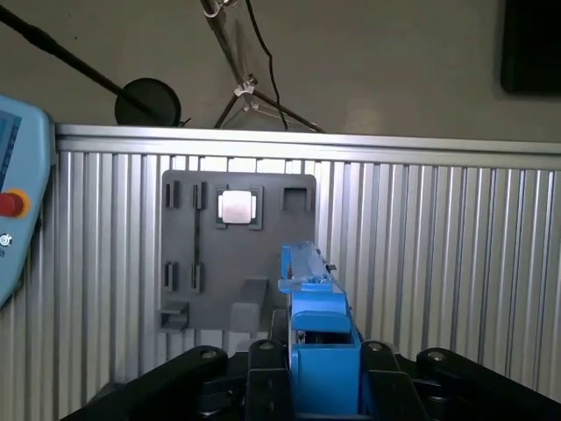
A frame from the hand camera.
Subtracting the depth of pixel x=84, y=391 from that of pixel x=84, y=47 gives 77.7 centimetres.
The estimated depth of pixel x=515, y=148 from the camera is 46.9 centimetres.
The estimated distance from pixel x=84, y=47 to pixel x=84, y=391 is 123.7 centimetres.
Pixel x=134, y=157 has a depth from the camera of 47.1 centimetres.
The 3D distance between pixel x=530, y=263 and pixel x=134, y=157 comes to 56.4 centimetres.
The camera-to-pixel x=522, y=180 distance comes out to 47.8 centimetres.
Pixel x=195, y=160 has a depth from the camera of 47.2 centimetres.
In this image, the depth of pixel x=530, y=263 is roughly 47.5 centimetres.
